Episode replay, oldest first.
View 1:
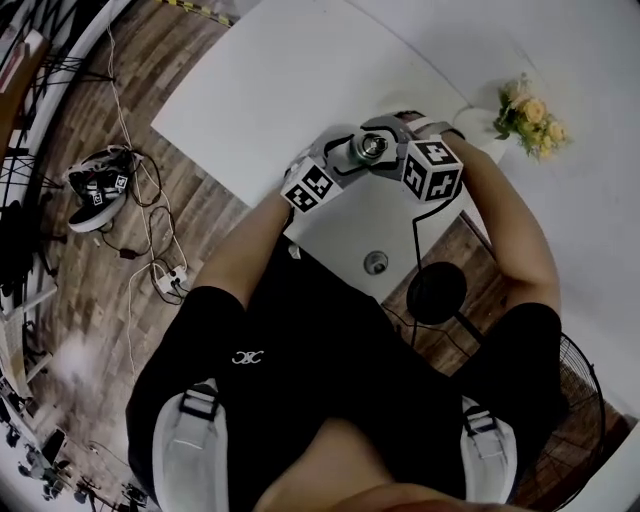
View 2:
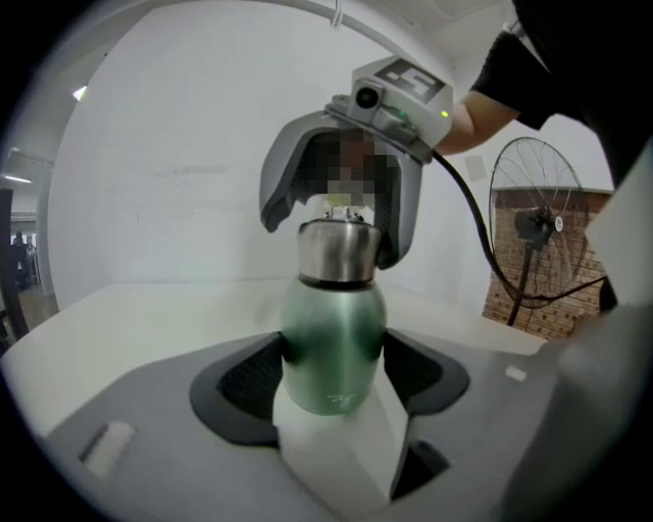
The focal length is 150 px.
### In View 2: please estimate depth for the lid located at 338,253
8.7cm

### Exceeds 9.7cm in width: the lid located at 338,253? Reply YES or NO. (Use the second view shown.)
NO

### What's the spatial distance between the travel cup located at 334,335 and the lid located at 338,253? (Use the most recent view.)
5.0cm

